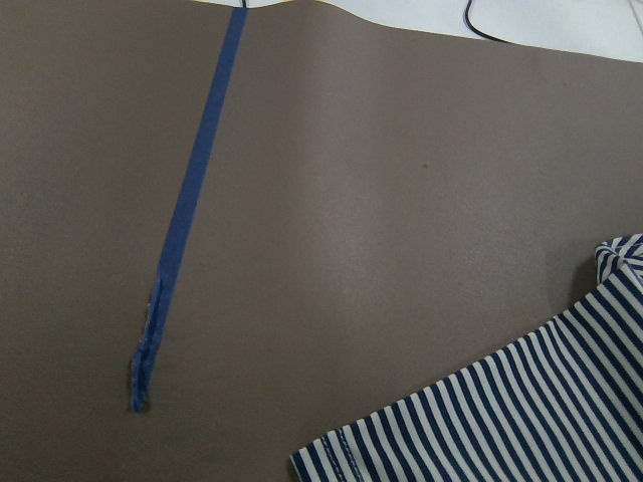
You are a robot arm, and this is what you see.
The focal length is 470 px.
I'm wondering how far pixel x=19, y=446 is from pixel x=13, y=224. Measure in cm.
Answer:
10.1 cm
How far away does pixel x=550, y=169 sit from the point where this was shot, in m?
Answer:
0.265 m
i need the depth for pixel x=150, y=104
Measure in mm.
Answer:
261 mm
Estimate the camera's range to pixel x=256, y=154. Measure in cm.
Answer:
25.1 cm
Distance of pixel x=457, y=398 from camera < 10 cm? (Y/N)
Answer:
N
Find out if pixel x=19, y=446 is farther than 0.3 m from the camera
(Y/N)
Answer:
N
